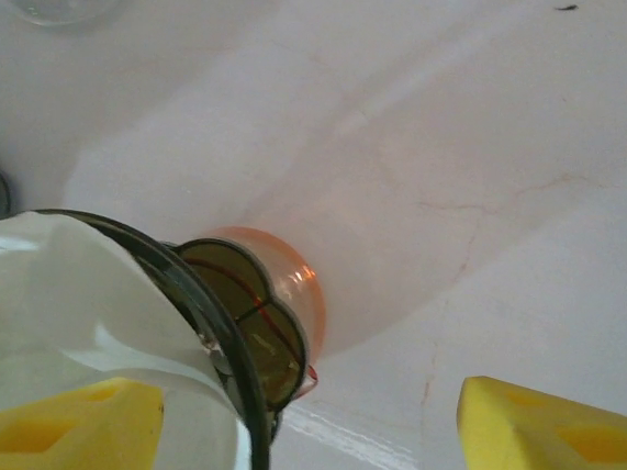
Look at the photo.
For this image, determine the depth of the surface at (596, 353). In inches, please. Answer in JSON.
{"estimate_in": 9.5}
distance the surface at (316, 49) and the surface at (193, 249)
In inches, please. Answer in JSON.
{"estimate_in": 6.1}
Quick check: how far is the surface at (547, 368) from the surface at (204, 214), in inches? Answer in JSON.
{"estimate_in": 8.6}
